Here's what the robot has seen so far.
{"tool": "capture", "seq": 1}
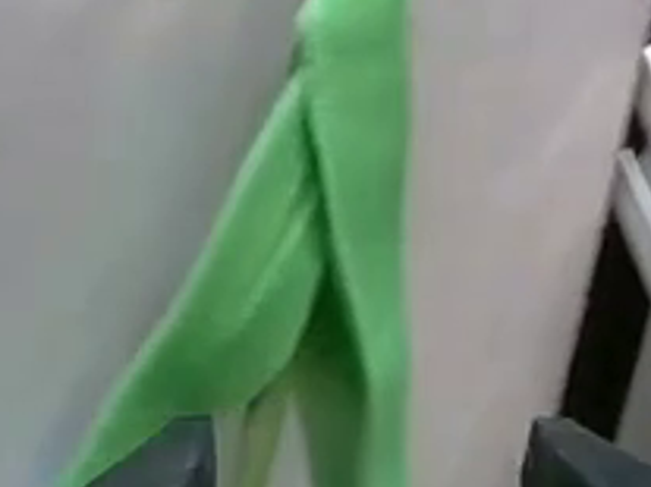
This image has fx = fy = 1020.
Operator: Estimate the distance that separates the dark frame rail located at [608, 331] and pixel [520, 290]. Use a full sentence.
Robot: The dark frame rail located at [608, 331] and pixel [520, 290] are 0.027 metres apart.
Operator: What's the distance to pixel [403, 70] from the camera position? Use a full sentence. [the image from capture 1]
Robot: The camera sees pixel [403, 70] at a depth of 0.137 metres.
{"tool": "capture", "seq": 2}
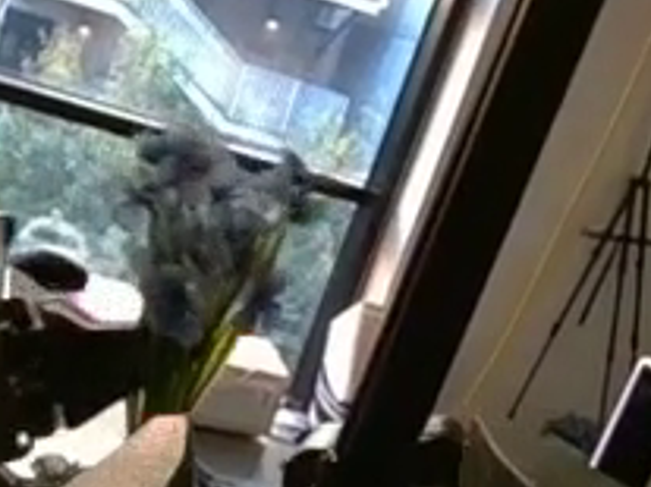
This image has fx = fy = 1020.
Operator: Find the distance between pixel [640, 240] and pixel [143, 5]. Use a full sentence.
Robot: Pixel [143, 5] lies at a distance from pixel [640, 240] of about 1.842 metres.
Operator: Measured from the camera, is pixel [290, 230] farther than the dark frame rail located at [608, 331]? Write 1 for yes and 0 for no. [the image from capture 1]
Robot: 0
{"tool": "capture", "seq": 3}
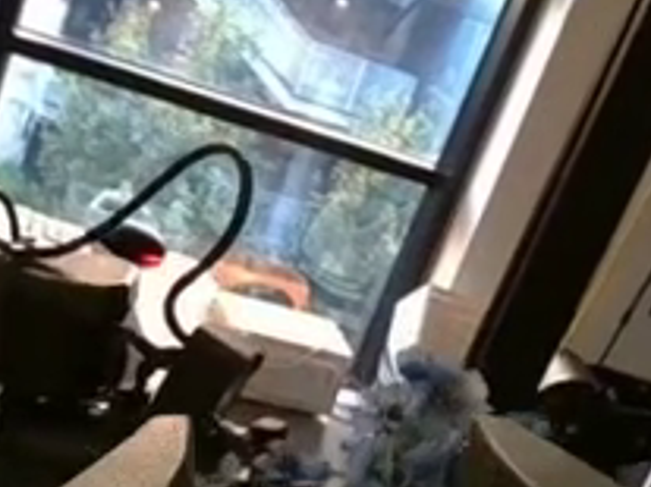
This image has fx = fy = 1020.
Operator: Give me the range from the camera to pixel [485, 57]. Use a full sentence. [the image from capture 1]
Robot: From the lens, pixel [485, 57] is about 0.159 metres away.
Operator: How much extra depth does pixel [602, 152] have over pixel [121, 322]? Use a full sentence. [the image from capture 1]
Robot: The additional distance from the camera to pixel [602, 152], beyond pixel [121, 322], is 0.044 metres.
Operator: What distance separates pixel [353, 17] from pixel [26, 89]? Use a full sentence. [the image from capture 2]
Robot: Pixel [353, 17] and pixel [26, 89] sit about 1.112 metres from each other.
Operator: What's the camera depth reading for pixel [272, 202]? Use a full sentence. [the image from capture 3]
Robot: Measured from the camera, pixel [272, 202] is 3.582 metres away.
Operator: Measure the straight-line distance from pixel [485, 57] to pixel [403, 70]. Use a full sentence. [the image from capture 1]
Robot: The real-world distance between pixel [485, 57] and pixel [403, 70] is approximately 0.027 metres.
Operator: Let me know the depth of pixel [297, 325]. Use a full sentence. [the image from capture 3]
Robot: From where the picture was taken, pixel [297, 325] is about 3.444 metres away.
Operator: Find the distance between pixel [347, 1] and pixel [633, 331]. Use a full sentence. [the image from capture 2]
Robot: The direct distance between pixel [347, 1] and pixel [633, 331] works out to 1.521 metres.
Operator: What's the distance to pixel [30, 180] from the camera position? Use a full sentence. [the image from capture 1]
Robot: The camera sees pixel [30, 180] at a depth of 0.123 metres.
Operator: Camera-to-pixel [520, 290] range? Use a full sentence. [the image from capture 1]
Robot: The range from the camera to pixel [520, 290] is 0.180 metres.
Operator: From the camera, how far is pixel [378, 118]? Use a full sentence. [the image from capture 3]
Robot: The photo places pixel [378, 118] at a depth of 3.565 metres.
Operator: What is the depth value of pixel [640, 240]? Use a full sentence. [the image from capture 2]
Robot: Pixel [640, 240] has a depth from the camera of 3.569 metres.
